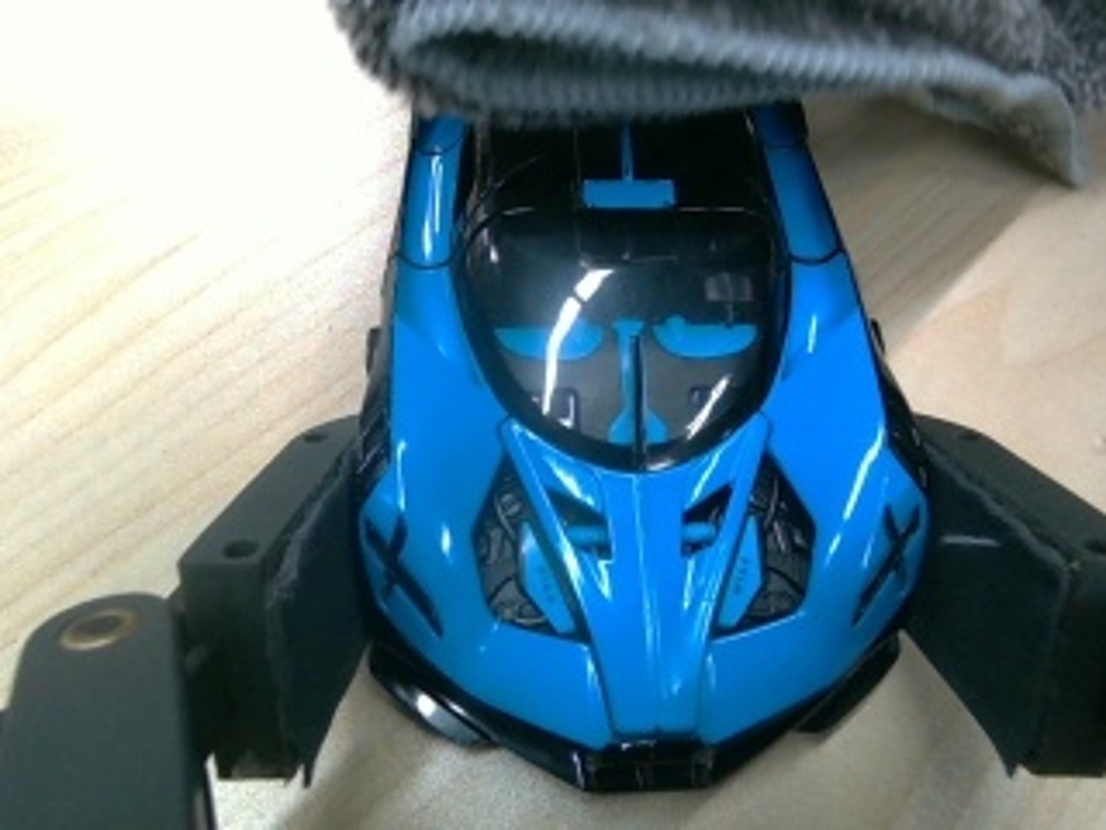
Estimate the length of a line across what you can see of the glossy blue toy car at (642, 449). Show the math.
Real span ~ 6.0 cm
Endpoints: (356, 459), (916, 441)
Apparent span = sqrt((916 - 356)**2 + (459 - 441)**2) = 560 px
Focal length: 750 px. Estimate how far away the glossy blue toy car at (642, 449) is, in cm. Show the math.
Depth = focal length * real span / apparent span = 750 * 6.0 / 560 = 8.0 cm
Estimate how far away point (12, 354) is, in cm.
12.3
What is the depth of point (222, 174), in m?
0.144
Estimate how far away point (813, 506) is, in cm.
7.7
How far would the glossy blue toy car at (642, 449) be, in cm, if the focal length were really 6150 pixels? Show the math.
Depth = focal length * real span / apparent span = 6150 * 6.0 / 560 = 65.9 cm
